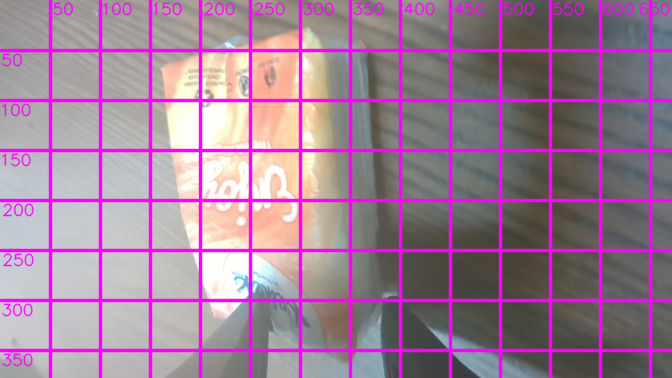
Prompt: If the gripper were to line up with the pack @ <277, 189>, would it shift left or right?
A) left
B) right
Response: A) left

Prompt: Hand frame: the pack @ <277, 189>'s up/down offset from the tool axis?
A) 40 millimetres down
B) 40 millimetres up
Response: B) 40 millimetres up

